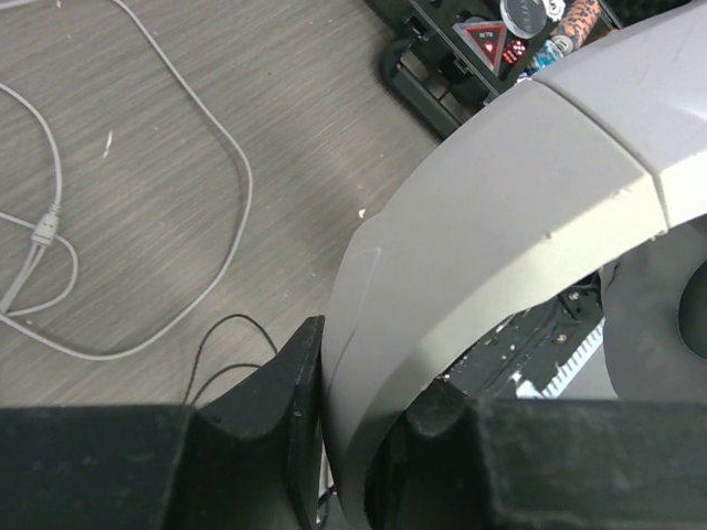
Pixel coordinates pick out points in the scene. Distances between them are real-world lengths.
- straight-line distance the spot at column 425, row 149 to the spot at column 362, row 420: 48 centimeters
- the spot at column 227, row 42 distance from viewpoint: 46 centimeters
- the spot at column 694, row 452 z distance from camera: 3 centimeters
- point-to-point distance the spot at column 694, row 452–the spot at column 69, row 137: 47 centimeters
